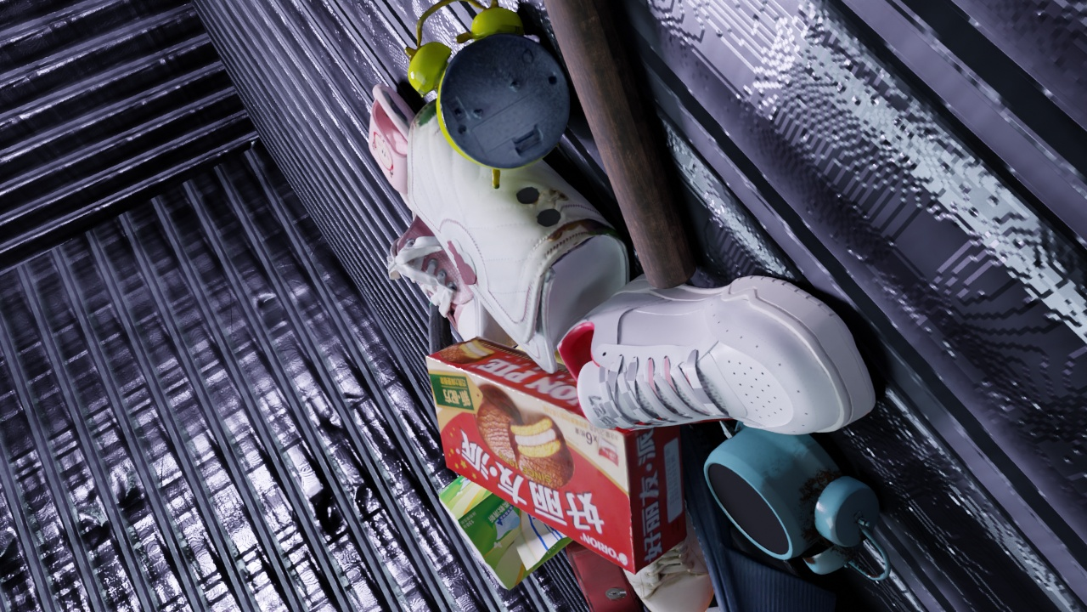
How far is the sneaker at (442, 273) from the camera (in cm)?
76.3
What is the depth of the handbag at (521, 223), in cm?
60.3
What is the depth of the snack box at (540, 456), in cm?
61.9
